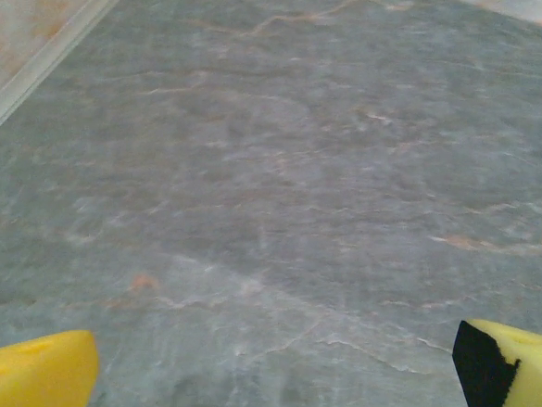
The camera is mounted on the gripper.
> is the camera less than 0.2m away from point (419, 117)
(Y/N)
N
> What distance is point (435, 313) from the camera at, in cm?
25.5cm
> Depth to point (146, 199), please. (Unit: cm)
27.6cm
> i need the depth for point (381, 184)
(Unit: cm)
30.0cm
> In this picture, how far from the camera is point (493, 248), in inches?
11.1in
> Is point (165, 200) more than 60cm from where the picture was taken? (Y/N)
N
